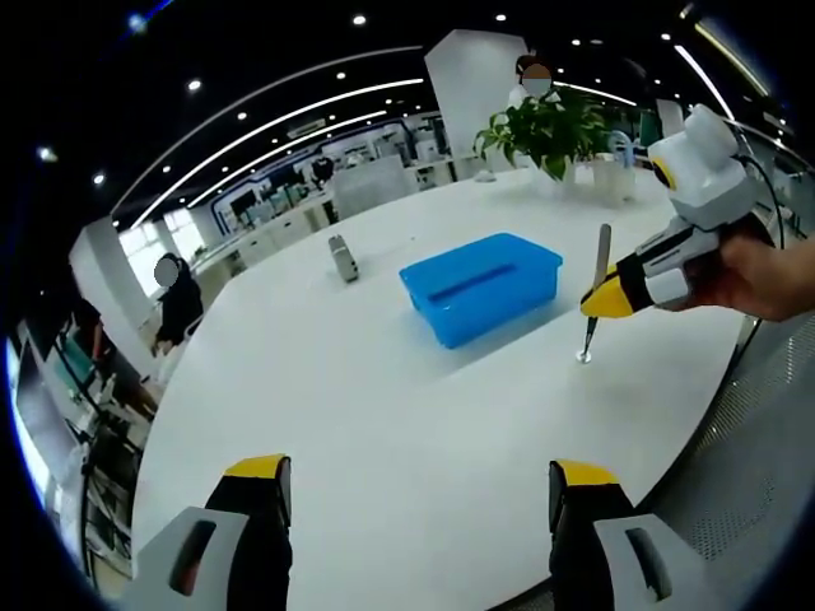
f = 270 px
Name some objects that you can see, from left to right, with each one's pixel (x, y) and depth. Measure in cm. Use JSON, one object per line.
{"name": "computer monitor", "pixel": [240, 205], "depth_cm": 357.3}
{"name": "small grey device", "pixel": [347, 266], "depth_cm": 46.5}
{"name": "blue plastic box", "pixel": [466, 292], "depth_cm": 35.2}
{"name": "green potted plant", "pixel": [562, 129], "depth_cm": 46.4}

